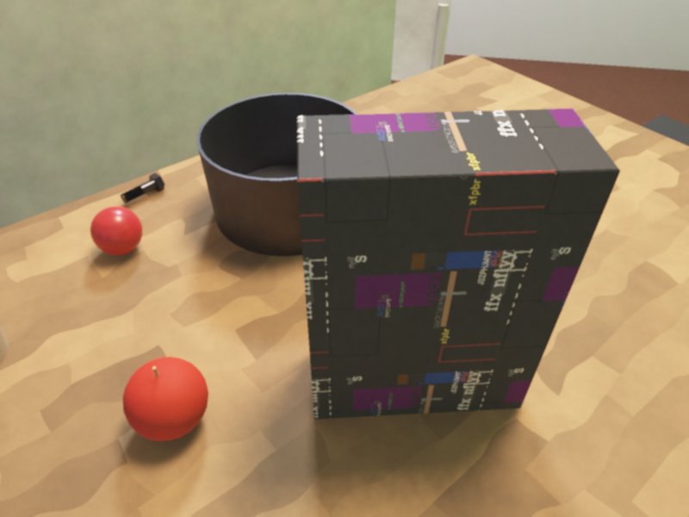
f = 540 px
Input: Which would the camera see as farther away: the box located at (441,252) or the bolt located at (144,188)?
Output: the bolt
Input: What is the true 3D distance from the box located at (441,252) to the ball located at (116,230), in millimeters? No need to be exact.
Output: 349 mm
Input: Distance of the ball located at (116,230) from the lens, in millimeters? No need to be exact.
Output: 516 mm
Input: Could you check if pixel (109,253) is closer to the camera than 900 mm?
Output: yes
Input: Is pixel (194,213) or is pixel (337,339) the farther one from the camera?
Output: pixel (194,213)
